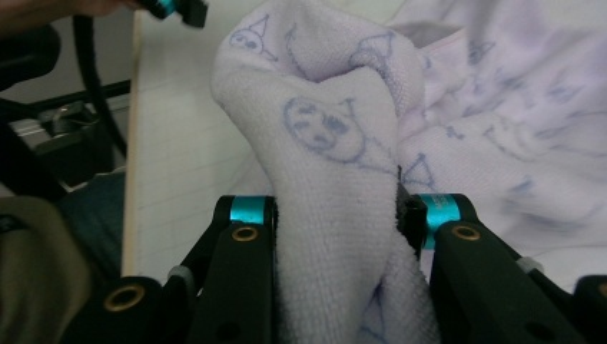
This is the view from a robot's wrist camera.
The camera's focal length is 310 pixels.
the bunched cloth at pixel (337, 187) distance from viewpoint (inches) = 3.1
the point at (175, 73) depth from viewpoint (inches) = 12.4
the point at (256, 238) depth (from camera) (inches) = 2.8
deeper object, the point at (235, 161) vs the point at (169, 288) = point at (235, 161)
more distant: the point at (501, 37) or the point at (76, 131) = point at (76, 131)
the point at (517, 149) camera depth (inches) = 7.7
